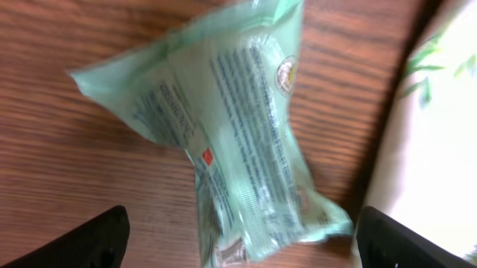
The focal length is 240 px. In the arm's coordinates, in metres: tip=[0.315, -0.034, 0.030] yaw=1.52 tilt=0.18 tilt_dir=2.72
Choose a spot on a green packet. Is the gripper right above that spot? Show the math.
Green packet: pixel (197, 88)
Going straight down, the gripper lands at: (236, 212)
Error right in the image ≈ -0.014 m
Error up in the image ≈ 0.050 m
Image right, in the arm's axes = (cos(yaw), sin(yaw)) = (cos(1.52), sin(1.52)) = (0.051, 0.999)
Image up, in the arm's axes = (-sin(yaw), cos(yaw)) = (-0.999, 0.051)
Move = error right × image right + error up × image up = -0.014 × (0.051, 0.999) + 0.050 × (-0.999, 0.051) = (-0.051, -0.011) m
Goal = tip + move = (0.315, -0.034) + (-0.051, -0.011) = (0.264, -0.045) m
Distance to move = √((-0.051)² + (-0.011)²) = 0.052 m
Lined up (within 0.02 m)? 0.052 ≥ 0.02, so no
